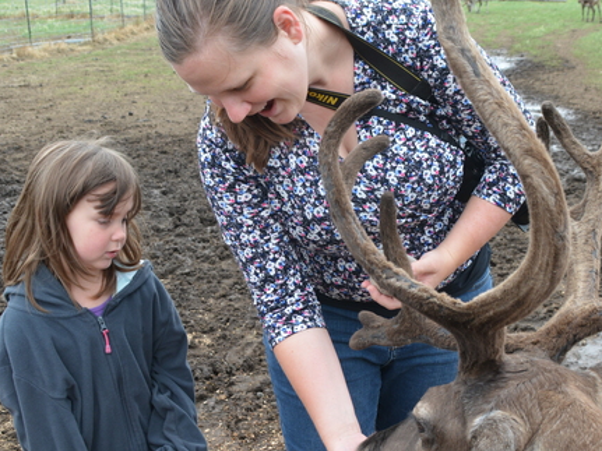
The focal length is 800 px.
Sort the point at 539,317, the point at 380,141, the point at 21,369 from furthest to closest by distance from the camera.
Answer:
1. the point at 539,317
2. the point at 21,369
3. the point at 380,141

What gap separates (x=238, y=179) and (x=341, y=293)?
48cm

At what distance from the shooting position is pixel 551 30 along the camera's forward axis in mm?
26864

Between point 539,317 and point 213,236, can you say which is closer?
point 539,317

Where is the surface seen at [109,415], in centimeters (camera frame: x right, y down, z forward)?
(-62, 62, 263)

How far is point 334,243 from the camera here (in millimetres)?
2338

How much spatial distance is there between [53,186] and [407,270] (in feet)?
3.92

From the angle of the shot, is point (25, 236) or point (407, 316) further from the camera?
point (25, 236)

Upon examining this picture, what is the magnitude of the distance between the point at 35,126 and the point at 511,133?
10326 mm

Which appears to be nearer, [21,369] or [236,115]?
[236,115]

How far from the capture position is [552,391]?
2073mm

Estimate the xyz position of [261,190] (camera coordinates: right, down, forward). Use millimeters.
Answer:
(-114, -103, 2390)

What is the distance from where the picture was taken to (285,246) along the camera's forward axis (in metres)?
2.41

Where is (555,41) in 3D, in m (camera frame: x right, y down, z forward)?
(7.50, -5.44, 23.31)

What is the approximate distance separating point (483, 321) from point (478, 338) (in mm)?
69

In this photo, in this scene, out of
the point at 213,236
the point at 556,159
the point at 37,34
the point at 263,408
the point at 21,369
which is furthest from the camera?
the point at 37,34

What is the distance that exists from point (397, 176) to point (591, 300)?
0.66m

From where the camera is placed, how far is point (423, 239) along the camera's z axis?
93.3 inches

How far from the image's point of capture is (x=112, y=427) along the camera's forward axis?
2.64m

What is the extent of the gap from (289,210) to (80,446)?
979 millimetres

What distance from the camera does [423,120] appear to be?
7.38 ft

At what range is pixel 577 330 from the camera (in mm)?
2217

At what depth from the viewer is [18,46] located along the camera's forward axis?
65.7 ft
